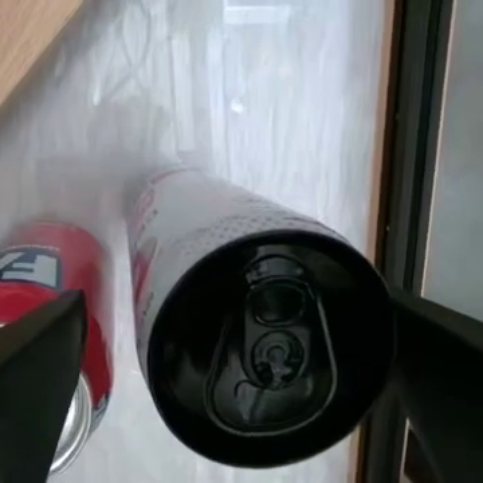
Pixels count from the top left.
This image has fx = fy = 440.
From the viewpoint of someone standing in front of the camera but facing toward the lens, on which side, right or left, does the small red can at <50, 259> sit relative to the black-lidded can at <264, 324>?
right

If the camera pans left, will the small red can at <50, 259> drift toward the middle of the frame?
yes

If this scene were split into depth-ordered layers for compositing, would the layer for the black-lidded can at <264, 324> sit below the layer for the small red can at <50, 259>?
no

If the camera focused exactly on the black-lidded can at <264, 324>, would the small red can at <50, 259> be blurred because it lies behind the focus or in front of the focus?
behind the focus

